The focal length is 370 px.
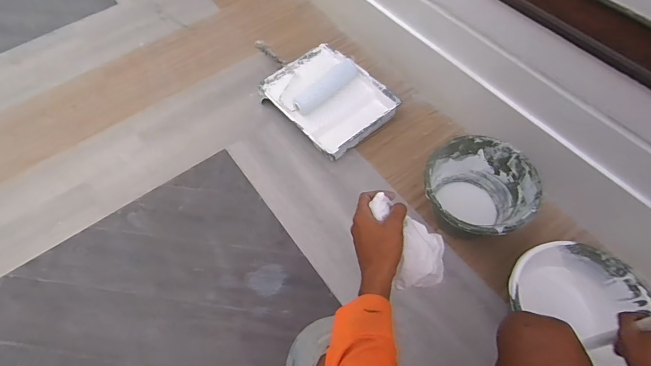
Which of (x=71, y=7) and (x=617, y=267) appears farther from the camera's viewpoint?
(x=71, y=7)

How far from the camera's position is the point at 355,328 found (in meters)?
0.44

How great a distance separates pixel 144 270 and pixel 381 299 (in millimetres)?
771

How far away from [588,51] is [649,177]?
0.30 metres

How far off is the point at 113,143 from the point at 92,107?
227mm

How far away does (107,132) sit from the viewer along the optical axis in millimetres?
1187

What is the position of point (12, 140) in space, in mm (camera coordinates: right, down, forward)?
(-982, -133, 1158)

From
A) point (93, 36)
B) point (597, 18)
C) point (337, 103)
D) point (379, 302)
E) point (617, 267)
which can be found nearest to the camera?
point (379, 302)

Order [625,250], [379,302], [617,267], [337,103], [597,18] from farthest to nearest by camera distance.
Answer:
[337,103]
[625,250]
[617,267]
[597,18]
[379,302]

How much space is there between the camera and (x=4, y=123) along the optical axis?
1.18m

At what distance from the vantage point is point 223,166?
1.07 metres

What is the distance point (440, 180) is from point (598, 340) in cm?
45.8

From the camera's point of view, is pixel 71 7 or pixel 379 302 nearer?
pixel 379 302

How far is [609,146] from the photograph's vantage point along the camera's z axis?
80.6cm

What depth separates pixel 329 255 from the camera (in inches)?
36.35

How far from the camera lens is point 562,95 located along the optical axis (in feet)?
2.68

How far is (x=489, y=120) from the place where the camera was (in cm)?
102.4

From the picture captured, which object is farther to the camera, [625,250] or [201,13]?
[201,13]

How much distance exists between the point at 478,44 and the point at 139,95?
43.76 inches

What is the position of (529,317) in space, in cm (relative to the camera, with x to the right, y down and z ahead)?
(29.3, 19.4, 52.9)

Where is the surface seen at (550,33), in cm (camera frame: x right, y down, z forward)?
(44.4, -29.6, 72.7)

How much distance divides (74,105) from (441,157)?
1.20 m

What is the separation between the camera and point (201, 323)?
859mm
